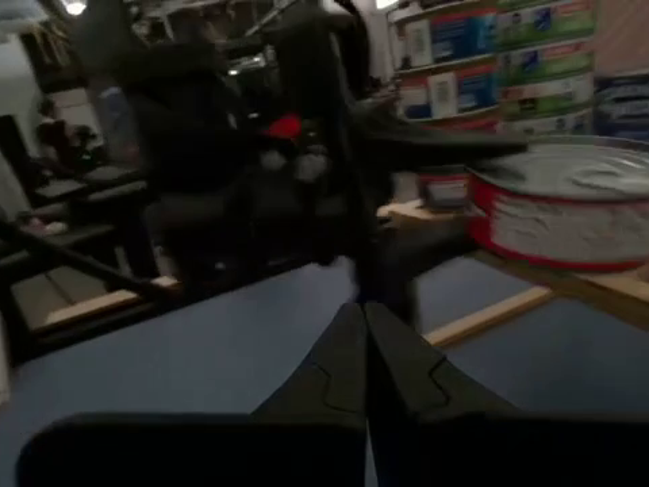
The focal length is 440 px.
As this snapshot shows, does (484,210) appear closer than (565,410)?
Yes

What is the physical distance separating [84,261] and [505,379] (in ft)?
1.939

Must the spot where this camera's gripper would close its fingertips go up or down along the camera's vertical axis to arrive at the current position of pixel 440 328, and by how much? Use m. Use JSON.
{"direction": "down", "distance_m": 0.081}

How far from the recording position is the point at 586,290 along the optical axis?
0.821 ft

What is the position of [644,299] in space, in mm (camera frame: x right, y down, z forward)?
(160, 28, 221)

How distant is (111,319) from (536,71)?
674 mm

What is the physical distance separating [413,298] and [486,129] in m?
0.207

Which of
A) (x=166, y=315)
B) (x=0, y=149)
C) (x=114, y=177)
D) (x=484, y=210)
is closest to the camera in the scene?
(x=484, y=210)

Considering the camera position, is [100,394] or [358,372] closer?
[358,372]

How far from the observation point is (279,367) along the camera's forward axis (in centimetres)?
51.7

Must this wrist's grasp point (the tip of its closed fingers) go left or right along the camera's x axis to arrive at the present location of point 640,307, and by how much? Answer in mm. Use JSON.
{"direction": "right", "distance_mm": 151}

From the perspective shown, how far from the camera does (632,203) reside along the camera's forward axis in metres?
0.174

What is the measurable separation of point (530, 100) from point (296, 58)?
0.300 metres

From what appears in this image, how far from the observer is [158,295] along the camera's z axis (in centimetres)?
72.0

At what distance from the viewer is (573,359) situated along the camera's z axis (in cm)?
43.6

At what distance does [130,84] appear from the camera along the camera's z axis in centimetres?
22.3

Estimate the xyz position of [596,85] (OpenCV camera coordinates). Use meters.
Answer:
(0.197, -0.114, 0.321)

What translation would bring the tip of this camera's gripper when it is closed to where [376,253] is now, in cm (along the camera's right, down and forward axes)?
(1.7, -1.4, 10.9)

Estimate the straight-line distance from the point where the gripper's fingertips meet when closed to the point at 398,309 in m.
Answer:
0.121

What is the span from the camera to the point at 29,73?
443.4cm

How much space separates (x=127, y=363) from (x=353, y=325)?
58.5cm

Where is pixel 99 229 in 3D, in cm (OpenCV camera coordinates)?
(-59.8, -3.7, 115.5)

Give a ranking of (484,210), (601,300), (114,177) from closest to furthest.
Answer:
(484,210), (601,300), (114,177)

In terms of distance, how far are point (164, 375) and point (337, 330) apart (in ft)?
1.719

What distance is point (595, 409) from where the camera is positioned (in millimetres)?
376

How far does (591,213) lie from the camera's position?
18.0cm

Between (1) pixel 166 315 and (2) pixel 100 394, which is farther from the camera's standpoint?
(1) pixel 166 315
